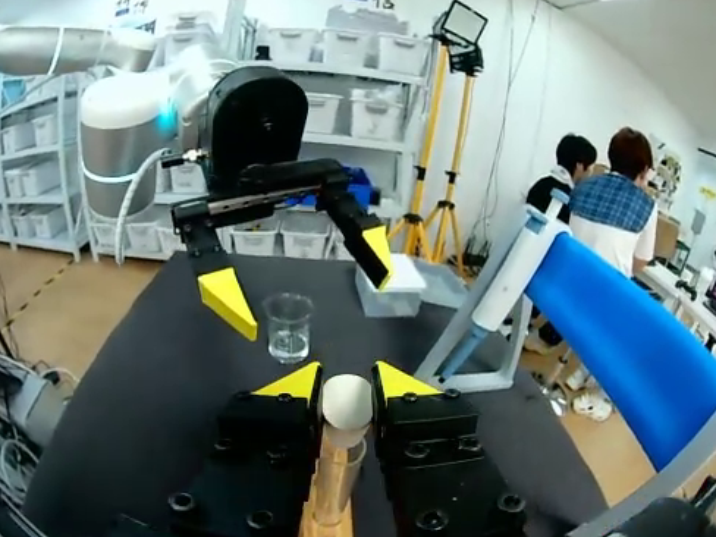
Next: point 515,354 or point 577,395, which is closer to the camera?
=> point 515,354
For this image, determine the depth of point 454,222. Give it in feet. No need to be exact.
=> 7
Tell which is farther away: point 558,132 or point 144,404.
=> point 558,132
